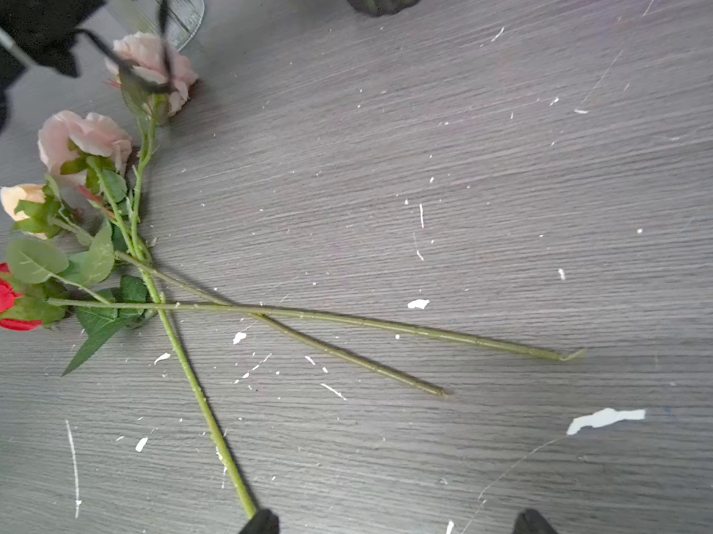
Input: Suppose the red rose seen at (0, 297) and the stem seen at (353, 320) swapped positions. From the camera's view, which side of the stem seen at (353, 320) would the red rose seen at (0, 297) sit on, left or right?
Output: right
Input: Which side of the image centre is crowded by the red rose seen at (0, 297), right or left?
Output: left
